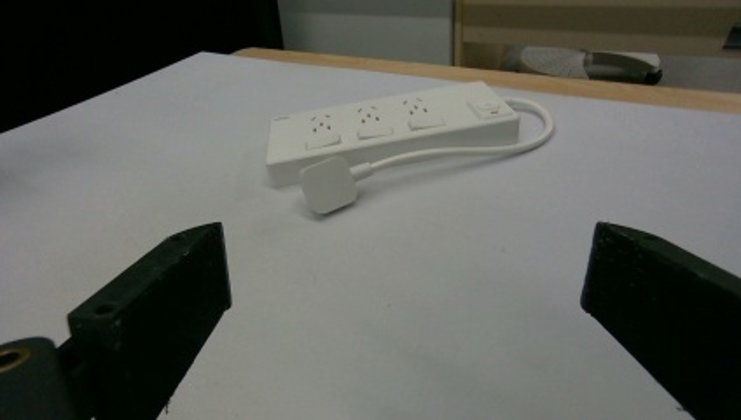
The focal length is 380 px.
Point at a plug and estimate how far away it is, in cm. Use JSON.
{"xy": [331, 177], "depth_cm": 27.3}
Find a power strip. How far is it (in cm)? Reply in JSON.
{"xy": [457, 116], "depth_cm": 32.6}
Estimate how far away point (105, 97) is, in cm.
56.1
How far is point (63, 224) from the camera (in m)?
0.315
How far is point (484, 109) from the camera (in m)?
0.324
